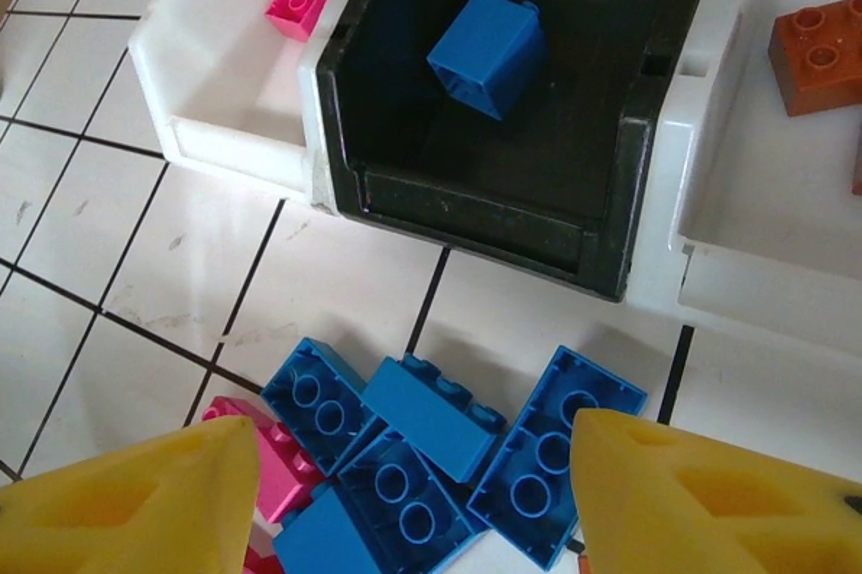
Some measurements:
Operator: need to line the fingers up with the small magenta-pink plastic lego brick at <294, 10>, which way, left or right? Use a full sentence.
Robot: Relative to the gripper, the small magenta-pink plastic lego brick at <294, 10> is on the left.
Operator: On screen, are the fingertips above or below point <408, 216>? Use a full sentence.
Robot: The fingertips appear below point <408, 216> in the picture.
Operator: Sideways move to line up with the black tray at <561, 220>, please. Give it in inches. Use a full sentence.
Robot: The off-center distance of the black tray at <561, 220> from the gripper centerline is 2.0 inches to the right.
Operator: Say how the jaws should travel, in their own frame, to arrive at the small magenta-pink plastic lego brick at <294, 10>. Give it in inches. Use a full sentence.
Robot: You'd move 2.4 inches to the left, 1.6 inches up and 10.6 inches forward.
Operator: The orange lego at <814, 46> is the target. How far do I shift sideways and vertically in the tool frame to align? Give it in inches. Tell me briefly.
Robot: Move 5.4 inches to the right and 1.7 inches up.
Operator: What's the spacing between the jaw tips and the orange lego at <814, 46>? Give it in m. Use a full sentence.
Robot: From the end effector fingertips to the orange lego at <814, 46> it is 0.193 metres.
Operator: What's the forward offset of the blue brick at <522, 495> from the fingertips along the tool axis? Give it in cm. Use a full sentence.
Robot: Moving straight along its axis, the tool tip reaches the level of the blue brick at <522, 495> after 6.2 centimetres.
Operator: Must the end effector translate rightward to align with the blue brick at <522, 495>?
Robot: yes
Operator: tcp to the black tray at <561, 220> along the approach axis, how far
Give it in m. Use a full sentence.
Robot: The axial distance from the jaws to the black tray at <561, 220> is 0.103 metres.
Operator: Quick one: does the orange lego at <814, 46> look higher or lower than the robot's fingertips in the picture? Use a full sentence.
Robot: In the picture, the orange lego at <814, 46> appears higher than the robot's fingertips.
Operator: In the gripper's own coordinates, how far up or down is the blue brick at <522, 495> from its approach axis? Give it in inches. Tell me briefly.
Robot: The gripper should go 3.5 inches down.
